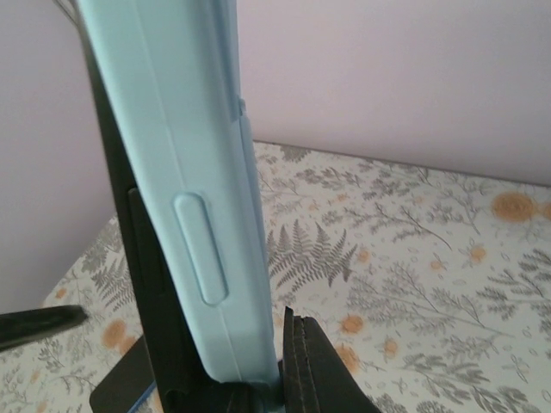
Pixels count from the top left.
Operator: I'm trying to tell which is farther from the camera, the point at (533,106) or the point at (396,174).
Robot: the point at (396,174)
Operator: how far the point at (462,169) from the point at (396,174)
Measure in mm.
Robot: roughly 77mm
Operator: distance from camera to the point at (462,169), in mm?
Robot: roughly 447mm
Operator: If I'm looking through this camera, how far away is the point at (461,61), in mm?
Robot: roughly 334mm
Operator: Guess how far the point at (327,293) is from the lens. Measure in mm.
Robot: roughly 421mm
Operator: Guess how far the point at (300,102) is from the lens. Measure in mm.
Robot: roughly 507mm
